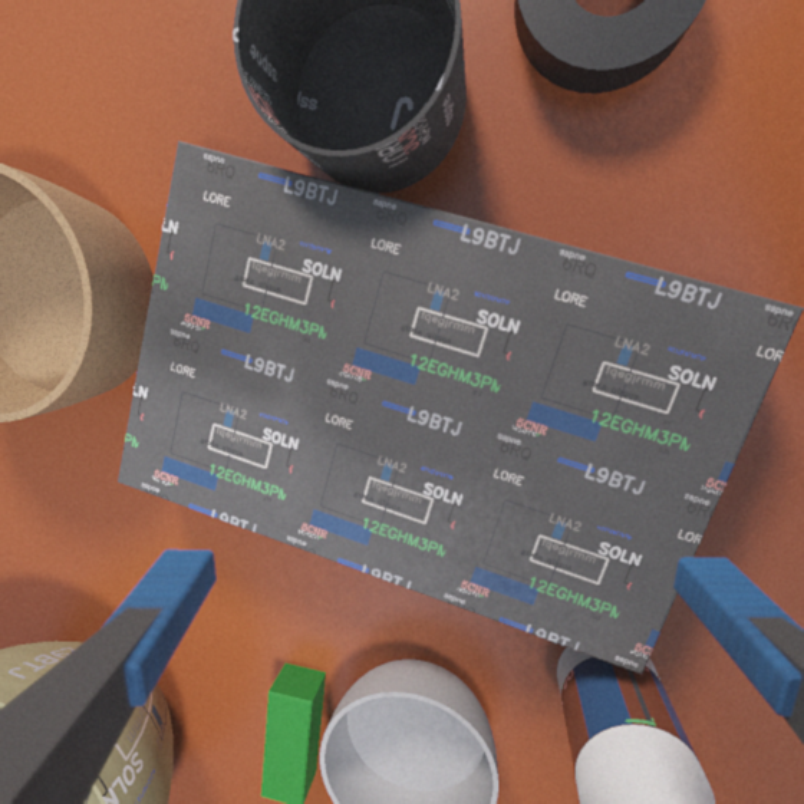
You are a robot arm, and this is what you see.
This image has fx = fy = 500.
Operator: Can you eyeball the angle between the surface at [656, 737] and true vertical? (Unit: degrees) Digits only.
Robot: 0
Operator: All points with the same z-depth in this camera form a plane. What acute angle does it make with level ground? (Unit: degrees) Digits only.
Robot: 14
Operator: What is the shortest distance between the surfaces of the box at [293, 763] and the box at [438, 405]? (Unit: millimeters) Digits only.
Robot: 80
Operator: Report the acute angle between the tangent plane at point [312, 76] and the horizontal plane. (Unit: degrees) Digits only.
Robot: 0
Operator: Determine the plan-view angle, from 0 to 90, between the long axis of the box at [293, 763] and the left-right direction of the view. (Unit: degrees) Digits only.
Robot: 84
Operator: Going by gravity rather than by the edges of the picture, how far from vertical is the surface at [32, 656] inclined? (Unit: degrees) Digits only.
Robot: 16
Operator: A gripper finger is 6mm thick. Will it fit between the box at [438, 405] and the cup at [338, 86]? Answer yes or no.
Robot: no
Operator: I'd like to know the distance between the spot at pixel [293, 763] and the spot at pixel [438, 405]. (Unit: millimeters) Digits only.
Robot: 191
